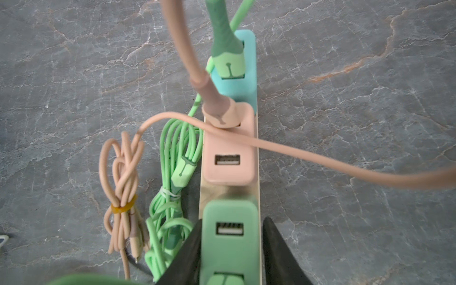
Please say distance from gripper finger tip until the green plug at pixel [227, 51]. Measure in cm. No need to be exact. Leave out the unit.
9
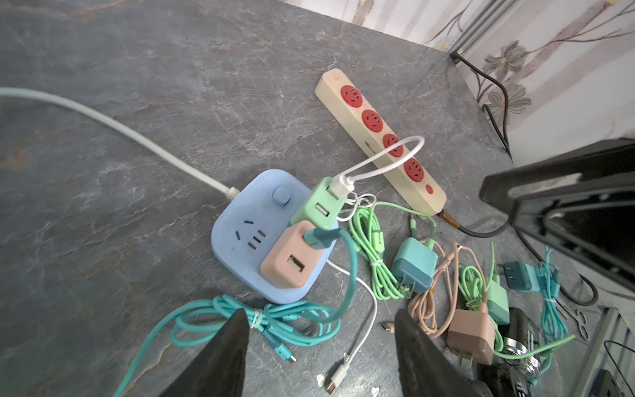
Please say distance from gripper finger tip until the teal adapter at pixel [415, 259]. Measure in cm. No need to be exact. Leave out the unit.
19
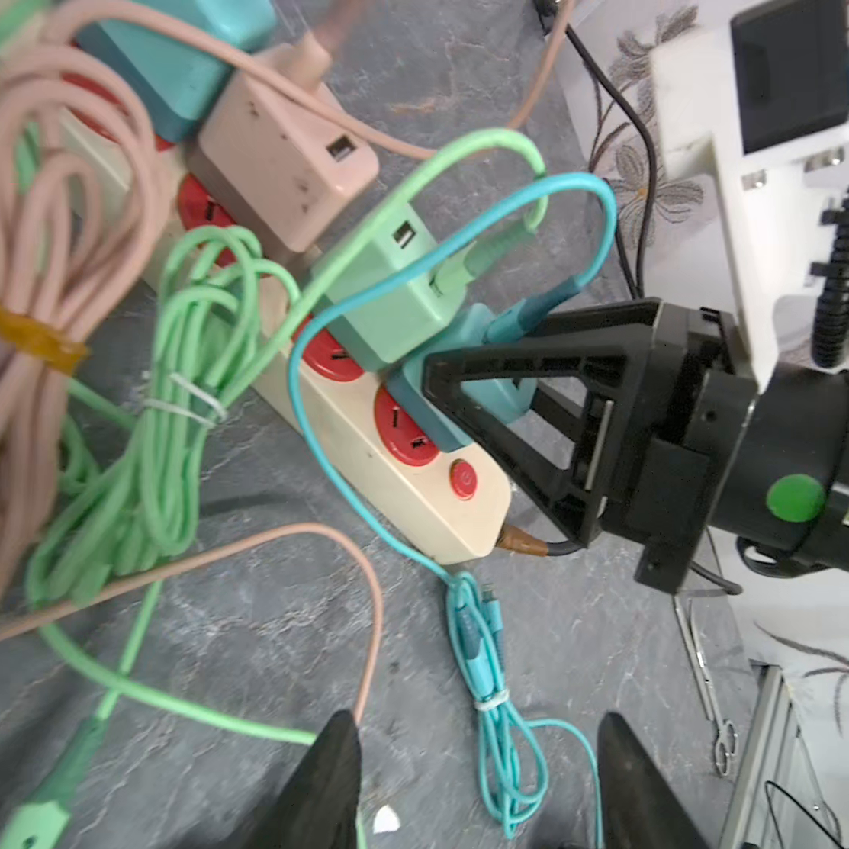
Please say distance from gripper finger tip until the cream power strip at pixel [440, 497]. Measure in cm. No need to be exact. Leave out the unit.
12
